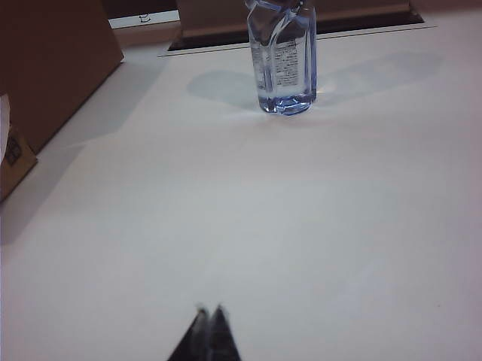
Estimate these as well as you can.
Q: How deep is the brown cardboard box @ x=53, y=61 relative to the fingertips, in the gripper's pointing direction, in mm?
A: Around 339 mm.
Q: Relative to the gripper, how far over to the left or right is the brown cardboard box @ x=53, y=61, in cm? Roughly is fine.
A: Left: 22 cm.
